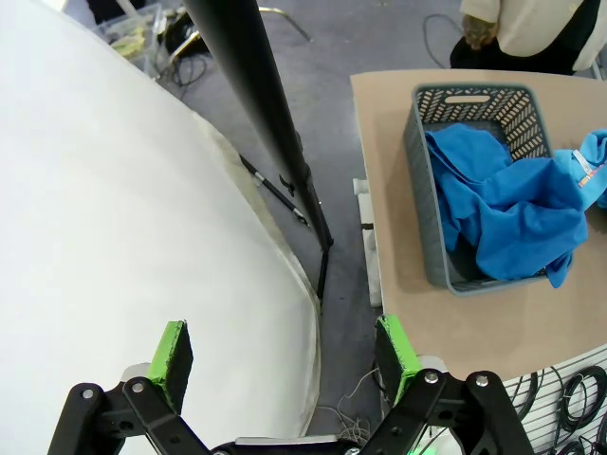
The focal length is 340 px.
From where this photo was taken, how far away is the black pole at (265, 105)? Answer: 17.4 centimetres
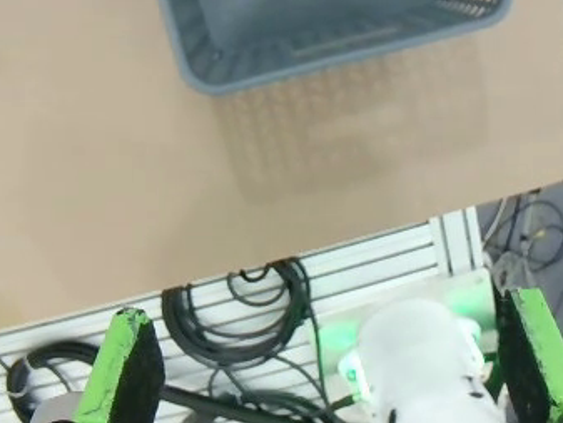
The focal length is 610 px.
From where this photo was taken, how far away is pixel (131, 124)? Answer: 50.6 centimetres
